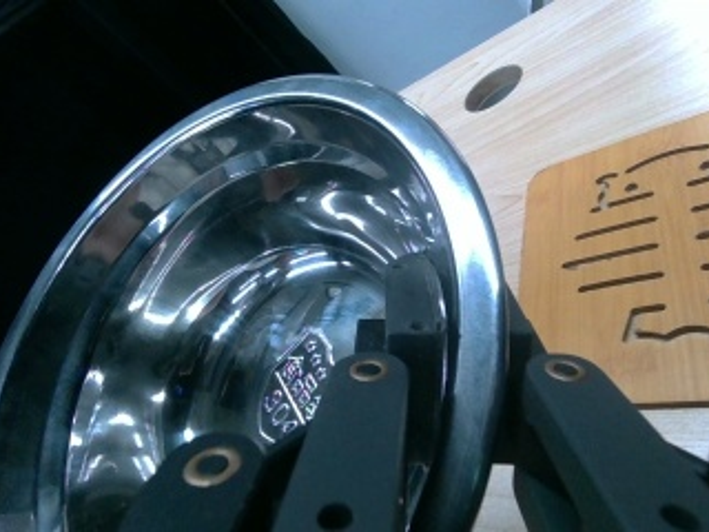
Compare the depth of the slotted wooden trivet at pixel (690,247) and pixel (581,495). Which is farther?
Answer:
That's the slotted wooden trivet at pixel (690,247).
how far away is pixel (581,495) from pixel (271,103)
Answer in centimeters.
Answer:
Looks like 14.1 centimeters.
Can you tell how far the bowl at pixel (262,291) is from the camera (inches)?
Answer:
I'd say 7.6 inches.
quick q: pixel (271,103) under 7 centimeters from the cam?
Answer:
No
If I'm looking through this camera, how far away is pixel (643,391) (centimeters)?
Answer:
About 16.1 centimeters.
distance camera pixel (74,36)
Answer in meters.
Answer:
Its depth is about 1.344 meters.
